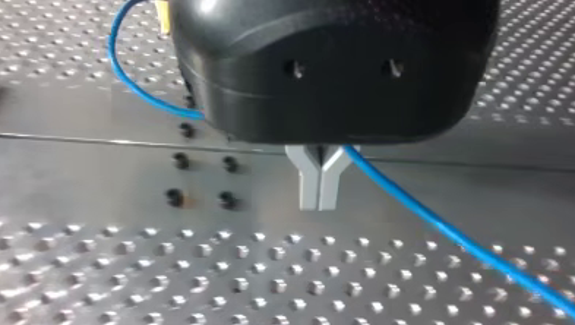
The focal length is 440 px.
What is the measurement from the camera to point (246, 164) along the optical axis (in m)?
0.287

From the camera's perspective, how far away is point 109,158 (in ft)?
0.909

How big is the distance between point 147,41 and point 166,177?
0.156m

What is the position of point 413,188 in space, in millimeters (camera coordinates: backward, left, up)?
(-289, -82, -17)

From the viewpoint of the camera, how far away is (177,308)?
0.702ft

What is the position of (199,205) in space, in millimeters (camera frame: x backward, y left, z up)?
(-260, 51, -25)

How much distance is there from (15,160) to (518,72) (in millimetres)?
404

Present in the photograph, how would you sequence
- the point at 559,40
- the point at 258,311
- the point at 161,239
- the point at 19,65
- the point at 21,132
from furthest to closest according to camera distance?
the point at 559,40 > the point at 19,65 > the point at 21,132 > the point at 161,239 > the point at 258,311

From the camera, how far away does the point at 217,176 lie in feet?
0.910

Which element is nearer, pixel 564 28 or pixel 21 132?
pixel 21 132

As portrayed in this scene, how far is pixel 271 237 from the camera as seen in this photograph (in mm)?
249

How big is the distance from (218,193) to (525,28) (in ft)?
1.268

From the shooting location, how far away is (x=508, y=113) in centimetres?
36.0

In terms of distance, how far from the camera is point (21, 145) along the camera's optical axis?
0.276 m

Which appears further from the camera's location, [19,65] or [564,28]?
[564,28]

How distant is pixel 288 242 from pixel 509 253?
0.428 feet

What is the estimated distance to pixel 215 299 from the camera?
21.8cm

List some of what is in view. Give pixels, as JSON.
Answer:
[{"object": "blue cable", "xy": [438, 223]}]
